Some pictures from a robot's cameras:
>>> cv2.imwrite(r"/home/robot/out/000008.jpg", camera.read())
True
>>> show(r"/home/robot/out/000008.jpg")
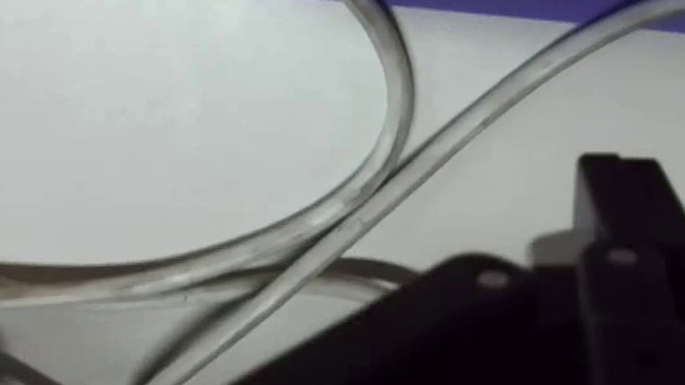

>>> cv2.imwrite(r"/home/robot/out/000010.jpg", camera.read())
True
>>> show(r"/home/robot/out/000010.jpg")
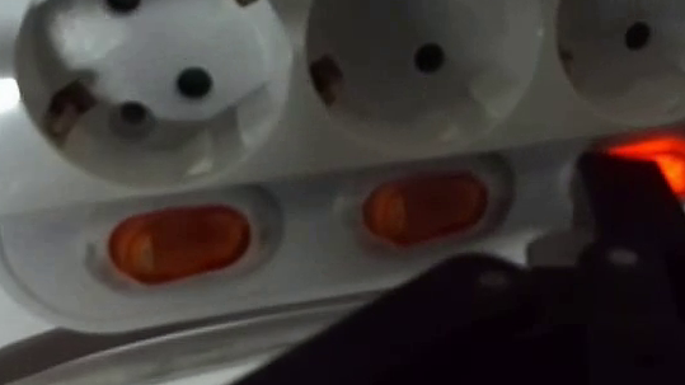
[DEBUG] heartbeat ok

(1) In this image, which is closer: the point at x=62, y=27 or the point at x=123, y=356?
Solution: point at x=62, y=27
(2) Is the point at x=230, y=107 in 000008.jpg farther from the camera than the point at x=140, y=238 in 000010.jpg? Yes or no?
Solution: Yes
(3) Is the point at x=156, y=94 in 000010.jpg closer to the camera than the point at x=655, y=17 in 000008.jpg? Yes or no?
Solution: Yes
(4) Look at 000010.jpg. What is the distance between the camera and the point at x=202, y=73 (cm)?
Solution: 16.5
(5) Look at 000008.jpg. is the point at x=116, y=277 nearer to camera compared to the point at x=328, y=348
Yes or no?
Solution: No
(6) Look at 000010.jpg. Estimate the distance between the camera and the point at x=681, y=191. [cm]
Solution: 16.9
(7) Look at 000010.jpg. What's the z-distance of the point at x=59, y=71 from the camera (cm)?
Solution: 15.6
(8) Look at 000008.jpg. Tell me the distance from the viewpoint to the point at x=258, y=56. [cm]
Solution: 30.9
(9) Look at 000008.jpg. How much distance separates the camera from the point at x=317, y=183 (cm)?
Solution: 33.0
